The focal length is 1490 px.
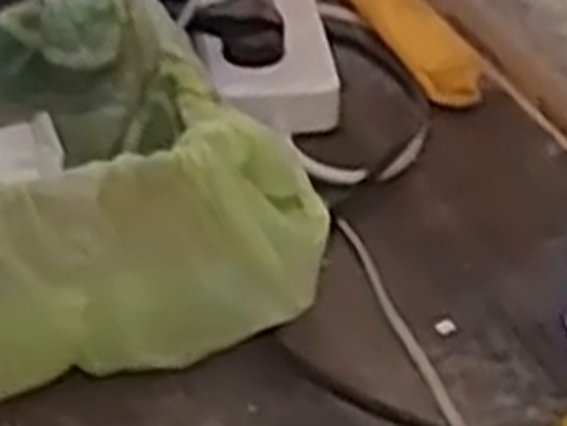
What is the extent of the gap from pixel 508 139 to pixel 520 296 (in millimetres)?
128

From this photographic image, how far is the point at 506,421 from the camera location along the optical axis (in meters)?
0.675

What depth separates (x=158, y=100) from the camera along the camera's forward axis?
728 mm

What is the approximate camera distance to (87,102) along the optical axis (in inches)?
28.90

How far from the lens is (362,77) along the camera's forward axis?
36.00 inches

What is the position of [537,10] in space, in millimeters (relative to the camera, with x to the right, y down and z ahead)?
(34, -27, 205)

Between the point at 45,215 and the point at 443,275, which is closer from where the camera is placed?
the point at 45,215

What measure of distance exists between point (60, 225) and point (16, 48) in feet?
0.376

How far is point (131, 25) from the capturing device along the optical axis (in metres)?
0.735

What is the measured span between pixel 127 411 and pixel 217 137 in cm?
13.1

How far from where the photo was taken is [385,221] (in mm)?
808

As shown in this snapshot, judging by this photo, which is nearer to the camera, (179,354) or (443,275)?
(179,354)

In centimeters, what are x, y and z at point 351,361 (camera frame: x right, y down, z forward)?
(3.2, 6.9, 69.4)

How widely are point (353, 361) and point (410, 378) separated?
0.030m

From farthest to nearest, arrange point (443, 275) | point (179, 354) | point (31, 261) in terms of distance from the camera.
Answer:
point (443, 275)
point (179, 354)
point (31, 261)

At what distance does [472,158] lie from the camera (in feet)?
2.722

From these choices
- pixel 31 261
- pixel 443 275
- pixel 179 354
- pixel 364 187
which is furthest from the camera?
pixel 364 187

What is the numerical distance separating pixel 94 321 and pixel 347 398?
4.62 inches

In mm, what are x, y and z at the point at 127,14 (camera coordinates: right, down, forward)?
(-77, -97, 729)

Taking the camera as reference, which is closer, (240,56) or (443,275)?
(443,275)

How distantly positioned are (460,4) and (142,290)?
1.484 feet

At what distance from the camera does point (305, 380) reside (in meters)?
0.663

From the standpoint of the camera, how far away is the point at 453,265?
2.441 ft
